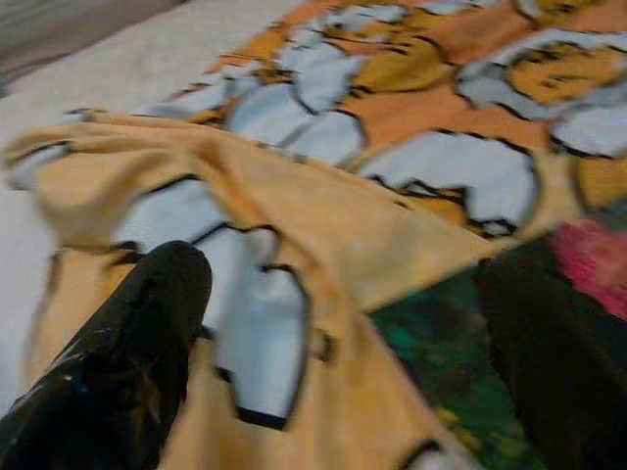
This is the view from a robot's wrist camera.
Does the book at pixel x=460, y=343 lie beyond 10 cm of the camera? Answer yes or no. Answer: yes
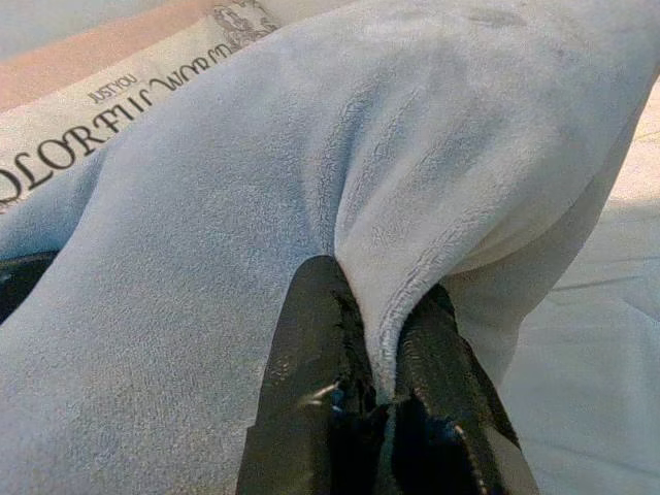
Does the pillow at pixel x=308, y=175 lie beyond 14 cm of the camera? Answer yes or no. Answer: no
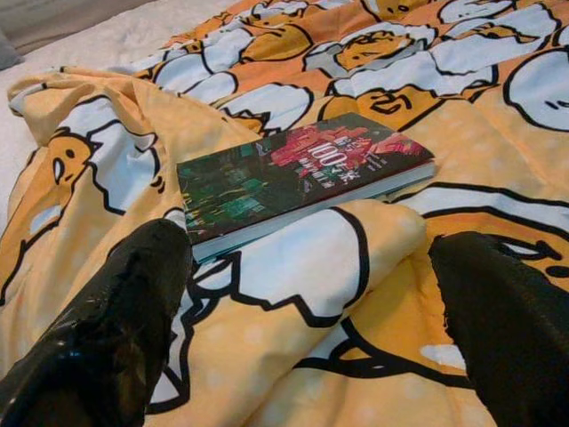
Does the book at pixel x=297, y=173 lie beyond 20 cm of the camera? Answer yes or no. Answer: yes
